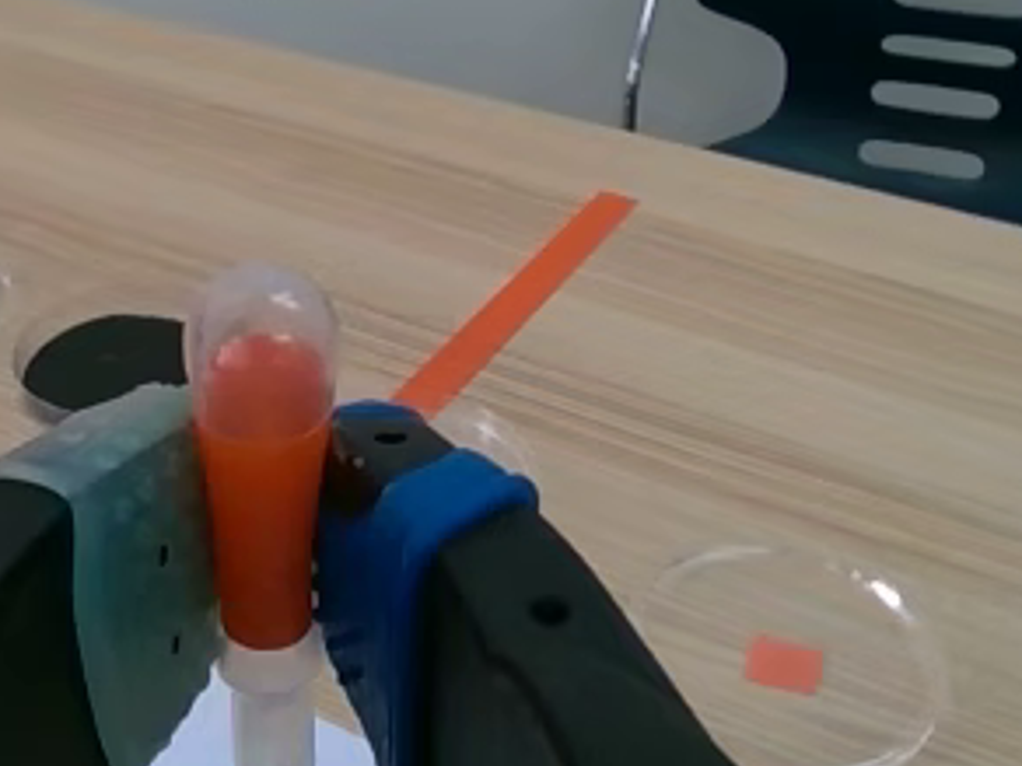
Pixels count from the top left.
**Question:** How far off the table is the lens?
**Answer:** About 30.8 centimeters

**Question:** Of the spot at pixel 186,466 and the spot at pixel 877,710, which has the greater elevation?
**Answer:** The spot at pixel 186,466

